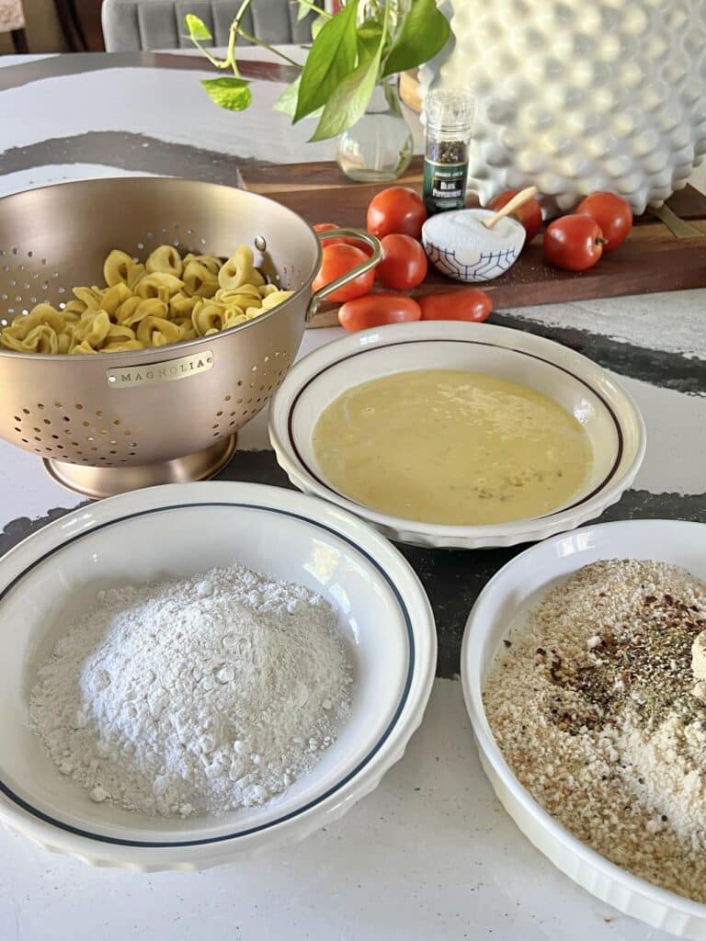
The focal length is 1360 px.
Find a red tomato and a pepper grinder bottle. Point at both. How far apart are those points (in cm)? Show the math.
Red tomato: at (378, 311), depth ≈ 101.2 cm
Pepper grinder bottle: at (446, 148), depth ≈ 108.4 cm
Gap in the image plane ≈ 15.0 cm
Depth gap = 108.4 - 101.2 = 7.2 cm
Straight-line distance = √(gap in the image plane² + depth gap²) = √(15.0² + 7.2²) = 16.6 cm
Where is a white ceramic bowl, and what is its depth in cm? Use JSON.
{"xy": [470, 355], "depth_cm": 95.5}
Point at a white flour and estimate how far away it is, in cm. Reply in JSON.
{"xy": [194, 694], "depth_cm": 71.4}
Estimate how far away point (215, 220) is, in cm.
94.5
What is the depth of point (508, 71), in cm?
107.5
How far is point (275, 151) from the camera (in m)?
1.341
